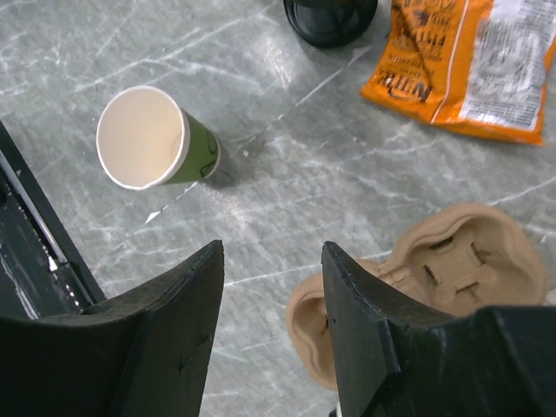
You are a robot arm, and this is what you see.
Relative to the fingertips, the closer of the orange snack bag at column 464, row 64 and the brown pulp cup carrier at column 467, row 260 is the brown pulp cup carrier.
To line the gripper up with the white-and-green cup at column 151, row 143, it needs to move 12.9 cm to the left.
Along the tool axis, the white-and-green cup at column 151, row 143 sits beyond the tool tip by 18.4 cm.
